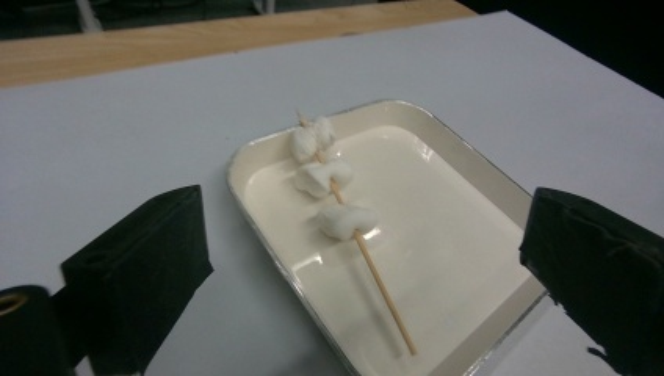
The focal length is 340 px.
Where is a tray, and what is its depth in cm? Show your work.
Pixel: (448, 202)
Edge pixels: (336, 134), (486, 352)
Size in pixels = √((486 − 336)² + (352 − 134)²) = 265 px
Actual size ≈ 15.1 cm
Distance = focal length × actual size ÷ size in pixels = 340 × 15.1 ÷ 265 = 19.4 cm
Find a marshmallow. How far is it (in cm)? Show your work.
Pixel: (342, 220)
Edge pixels: (316, 220), (374, 225)
Size in pixels = √((374 − 316)² + (225 − 220)²) = 58 px
Actual size ≈ 3.0 cm
Distance = focal length × actual size ÷ size in pixels = 340 × 3.0 ÷ 58 = 17.6 cm
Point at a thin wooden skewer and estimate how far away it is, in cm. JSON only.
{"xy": [357, 237], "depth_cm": 17.4}
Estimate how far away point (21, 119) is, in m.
0.200
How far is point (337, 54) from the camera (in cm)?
31.1
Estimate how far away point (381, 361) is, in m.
0.145
